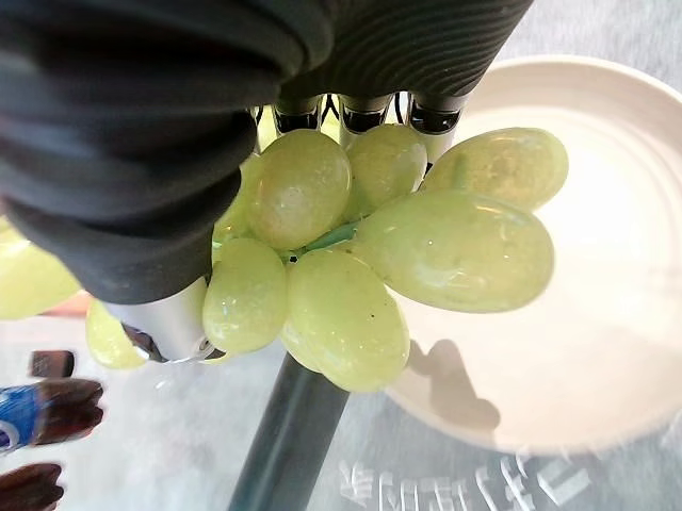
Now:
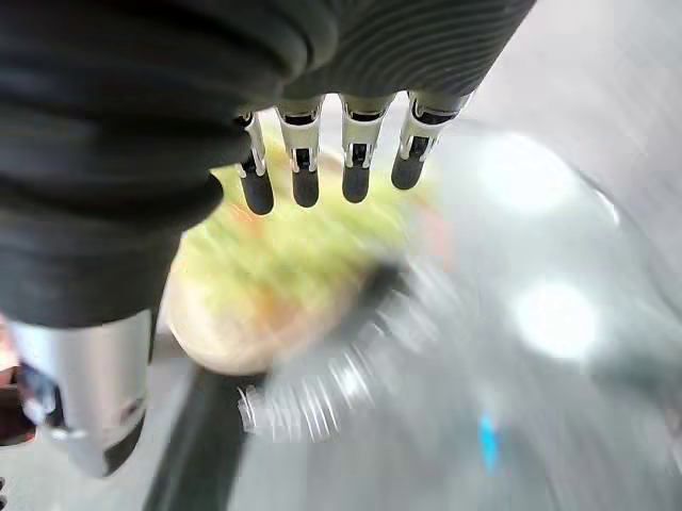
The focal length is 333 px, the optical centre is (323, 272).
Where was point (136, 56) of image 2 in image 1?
on the gripper
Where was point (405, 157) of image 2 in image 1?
moved
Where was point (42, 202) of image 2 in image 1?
on the gripper
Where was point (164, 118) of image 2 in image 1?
on the gripper
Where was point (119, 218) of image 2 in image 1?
on the gripper
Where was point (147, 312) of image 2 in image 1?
on the gripper
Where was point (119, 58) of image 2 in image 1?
on the gripper
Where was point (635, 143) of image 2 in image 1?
out of view
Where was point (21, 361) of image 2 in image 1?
on the gripper
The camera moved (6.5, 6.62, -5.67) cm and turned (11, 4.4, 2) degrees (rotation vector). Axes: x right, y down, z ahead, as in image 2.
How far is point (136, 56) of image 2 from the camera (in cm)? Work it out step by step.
Match in image 1: it moves with the camera, so can't triangulate
Depth ~ 3.9 cm
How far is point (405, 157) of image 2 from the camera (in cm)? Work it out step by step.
Match in image 1: it moved, so can't triangulate
Depth ~ 13.5 cm
